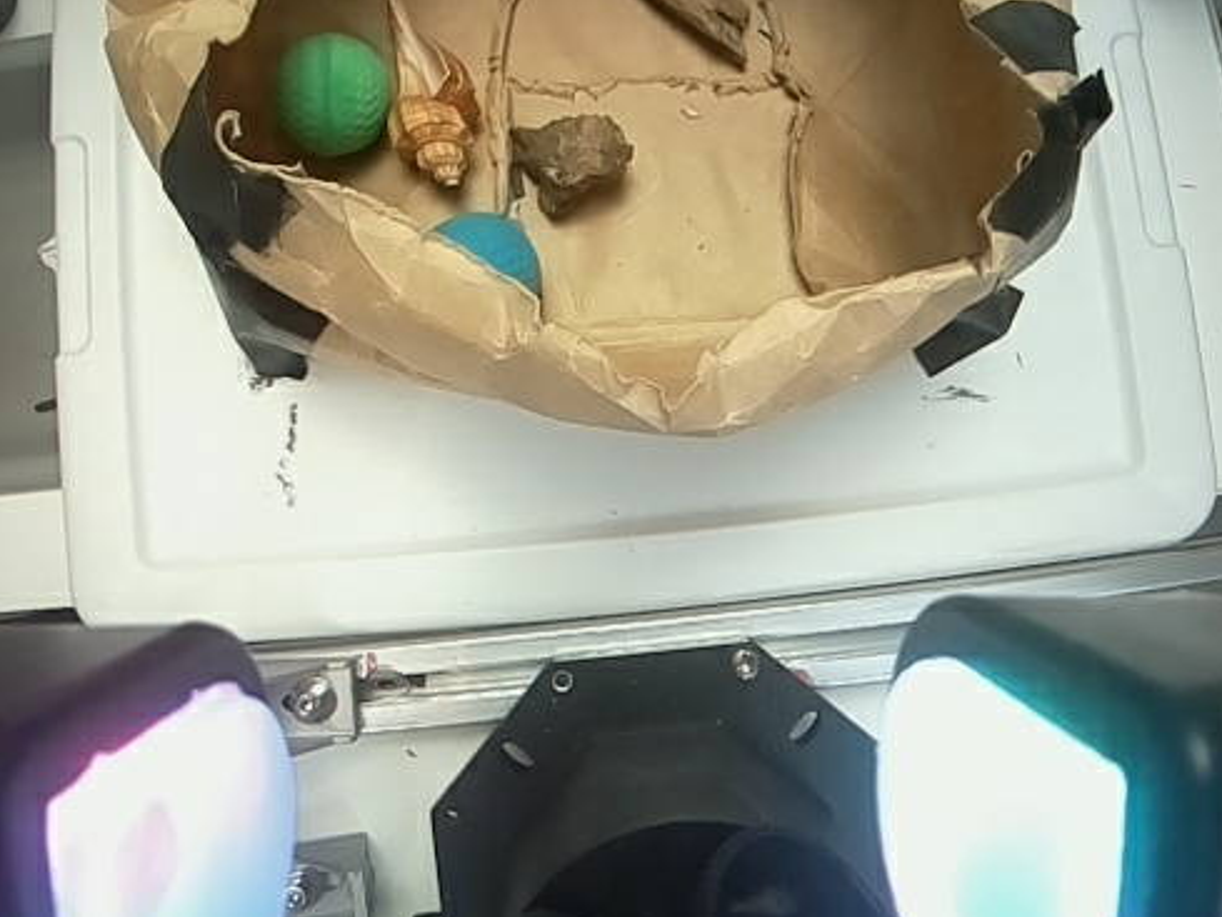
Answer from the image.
### For the brown paper bag near [823, 198] to end up at the seashell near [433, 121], does it shift right or left?
Left.

### To get the green ball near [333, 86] over to the brown paper bag near [823, 198], would it have to go right or left in the image?
Right.

### Quick one: the green ball wider than 7 centimeters? Return a boolean.
False

